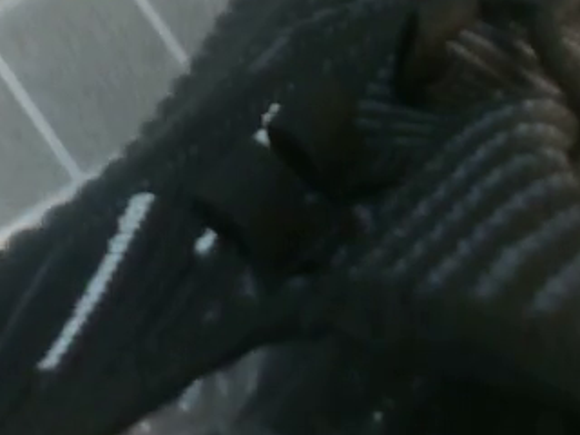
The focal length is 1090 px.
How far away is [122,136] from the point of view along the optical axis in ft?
0.884

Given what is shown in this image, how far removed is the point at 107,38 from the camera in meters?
0.270

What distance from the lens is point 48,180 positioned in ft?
0.872

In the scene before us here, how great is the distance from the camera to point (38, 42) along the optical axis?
0.873ft

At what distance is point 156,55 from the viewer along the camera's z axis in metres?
0.272

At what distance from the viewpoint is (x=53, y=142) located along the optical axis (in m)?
0.266

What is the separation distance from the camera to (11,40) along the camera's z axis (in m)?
0.265

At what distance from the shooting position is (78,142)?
267mm
